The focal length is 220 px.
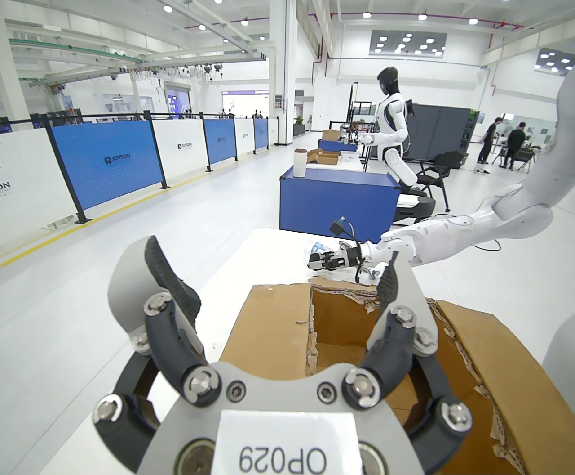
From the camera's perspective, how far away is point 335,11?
562.3cm

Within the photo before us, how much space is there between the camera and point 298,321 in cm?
33.3

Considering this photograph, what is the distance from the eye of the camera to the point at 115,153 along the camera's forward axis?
2.607m

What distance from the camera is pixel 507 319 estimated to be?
4.440ft

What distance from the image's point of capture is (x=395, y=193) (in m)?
1.030

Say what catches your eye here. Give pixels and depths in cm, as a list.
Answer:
- blue-and-white barrier panels [103, 161]: 249.2 cm

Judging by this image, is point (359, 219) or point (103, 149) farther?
point (103, 149)

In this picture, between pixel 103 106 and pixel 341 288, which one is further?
pixel 103 106

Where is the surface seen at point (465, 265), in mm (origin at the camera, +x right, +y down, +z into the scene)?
(1696, 209, 1885)

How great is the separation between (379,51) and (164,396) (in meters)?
8.564

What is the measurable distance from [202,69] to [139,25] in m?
1.629

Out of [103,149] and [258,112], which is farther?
[258,112]

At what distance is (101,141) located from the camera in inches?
94.99

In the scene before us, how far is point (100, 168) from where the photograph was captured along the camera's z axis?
247.2 cm

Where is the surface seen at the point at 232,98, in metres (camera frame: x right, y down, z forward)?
(-1.328, -4.101, 6.011)

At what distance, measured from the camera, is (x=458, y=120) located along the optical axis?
14.775ft

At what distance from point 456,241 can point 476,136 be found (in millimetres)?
8171

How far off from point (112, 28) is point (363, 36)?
654.2cm
